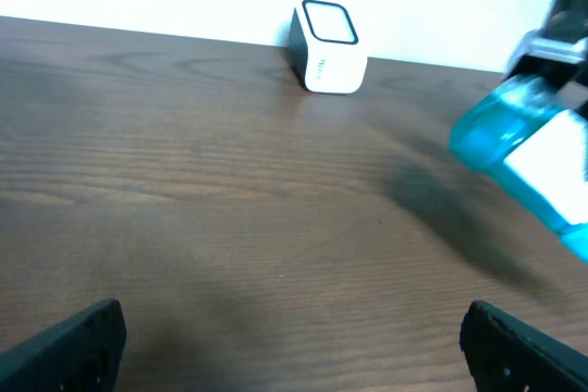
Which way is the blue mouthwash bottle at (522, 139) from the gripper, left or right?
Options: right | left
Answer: right
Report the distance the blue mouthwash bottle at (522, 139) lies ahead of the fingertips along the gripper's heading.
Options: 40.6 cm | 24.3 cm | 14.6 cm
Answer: 14.6 cm
